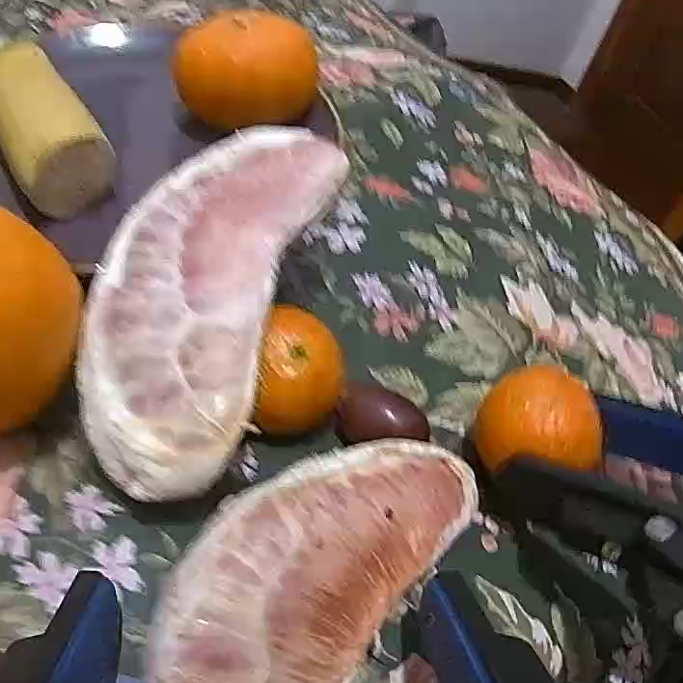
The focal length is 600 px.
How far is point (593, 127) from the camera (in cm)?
179.3
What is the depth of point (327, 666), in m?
0.11
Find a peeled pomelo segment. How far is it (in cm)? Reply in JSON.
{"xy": [310, 630], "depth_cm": 11.5}
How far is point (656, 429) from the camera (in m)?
0.14
